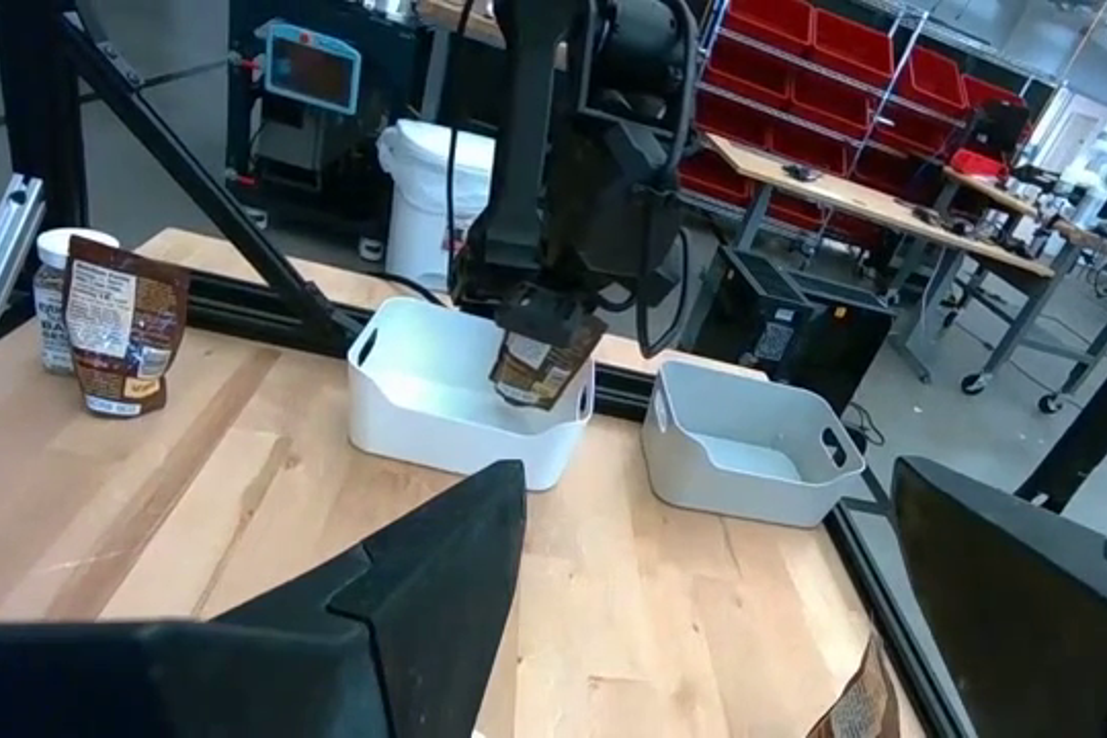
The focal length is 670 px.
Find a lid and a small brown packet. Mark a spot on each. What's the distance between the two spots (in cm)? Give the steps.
Lid: at (54, 238), depth ≈ 46.2 cm
Small brown packet: at (128, 290), depth ≈ 45.9 cm
Offset across the image ≈ 6.5 cm
Depth offset = 46.2 − 45.9 = 0.3 cm
Distance = √(offset across the image² + depth offset²) = √(6.5² + 0.3²) = 6.5 cm
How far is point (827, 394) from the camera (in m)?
2.67
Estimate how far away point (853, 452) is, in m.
0.64
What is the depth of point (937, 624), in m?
0.09
